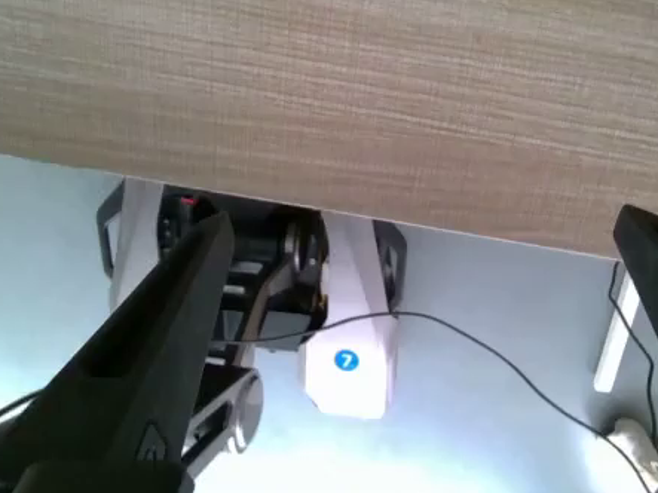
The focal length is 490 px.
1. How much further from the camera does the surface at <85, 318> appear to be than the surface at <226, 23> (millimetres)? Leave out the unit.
982
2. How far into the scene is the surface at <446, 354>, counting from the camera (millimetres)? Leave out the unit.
1153
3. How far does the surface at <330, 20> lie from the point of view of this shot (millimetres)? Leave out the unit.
277
